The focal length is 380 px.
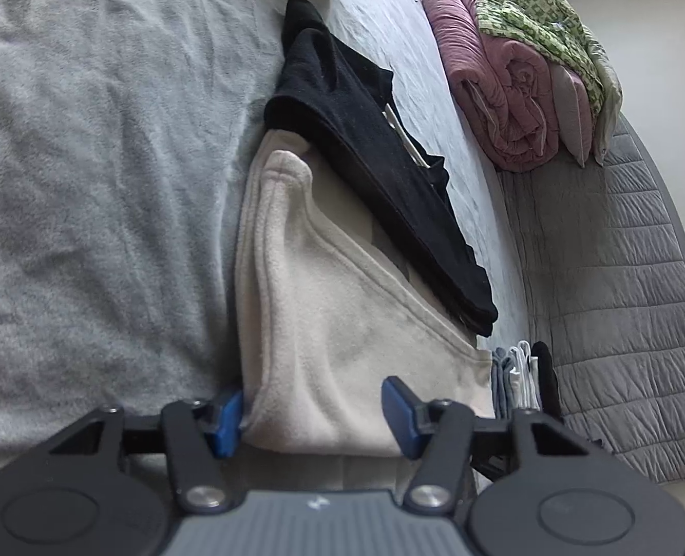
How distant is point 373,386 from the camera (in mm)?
212

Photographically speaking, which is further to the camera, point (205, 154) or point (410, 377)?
point (410, 377)

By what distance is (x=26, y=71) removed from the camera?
3.03 inches

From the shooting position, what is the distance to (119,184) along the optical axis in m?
0.108

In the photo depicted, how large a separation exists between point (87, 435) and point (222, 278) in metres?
0.080

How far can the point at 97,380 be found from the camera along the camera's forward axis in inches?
3.60

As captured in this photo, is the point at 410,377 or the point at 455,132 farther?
the point at 455,132

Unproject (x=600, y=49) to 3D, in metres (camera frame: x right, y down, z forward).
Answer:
(0.873, -0.766, 0.888)

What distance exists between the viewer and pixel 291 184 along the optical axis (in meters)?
0.165

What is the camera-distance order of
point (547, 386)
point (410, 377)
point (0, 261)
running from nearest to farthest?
point (0, 261), point (410, 377), point (547, 386)

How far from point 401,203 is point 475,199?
0.462 metres

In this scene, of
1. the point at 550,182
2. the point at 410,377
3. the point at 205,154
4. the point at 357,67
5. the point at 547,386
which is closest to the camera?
the point at 205,154

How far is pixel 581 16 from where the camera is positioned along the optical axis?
4.874 feet

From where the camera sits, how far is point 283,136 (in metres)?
0.183

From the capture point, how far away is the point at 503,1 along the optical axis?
0.870 m

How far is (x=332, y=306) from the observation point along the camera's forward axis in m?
0.196

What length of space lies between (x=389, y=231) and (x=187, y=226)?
17.7 cm

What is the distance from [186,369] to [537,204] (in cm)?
127.2

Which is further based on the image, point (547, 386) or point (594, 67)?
point (594, 67)

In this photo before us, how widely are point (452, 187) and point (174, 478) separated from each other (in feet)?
1.879

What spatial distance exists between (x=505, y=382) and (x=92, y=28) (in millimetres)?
613

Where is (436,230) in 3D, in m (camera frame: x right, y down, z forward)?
(0.097, -0.049, 0.385)

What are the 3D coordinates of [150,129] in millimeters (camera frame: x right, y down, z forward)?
(-69, -56, 121)
